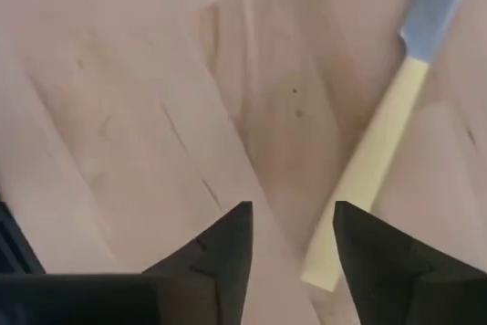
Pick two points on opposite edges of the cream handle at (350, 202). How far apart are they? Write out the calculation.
Actual size ~ 12.0 cm
Edges: (313, 284), (416, 59)
Size in pixels = sqrt((416 - 313)**2 + (284 - 59)**2) = 247 px
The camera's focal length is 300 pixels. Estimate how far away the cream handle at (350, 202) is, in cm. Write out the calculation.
Depth = focal length * actual size / size in pixels = 300 * 12.0 / 247 = 14.6 cm
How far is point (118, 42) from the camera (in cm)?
14.3
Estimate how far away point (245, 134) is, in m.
0.145
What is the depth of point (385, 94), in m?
0.131
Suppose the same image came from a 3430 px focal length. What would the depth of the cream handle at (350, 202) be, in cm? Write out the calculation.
Depth = focal length * actual size / size in pixels = 3430 * 12.0 / 247 = 166.6 cm
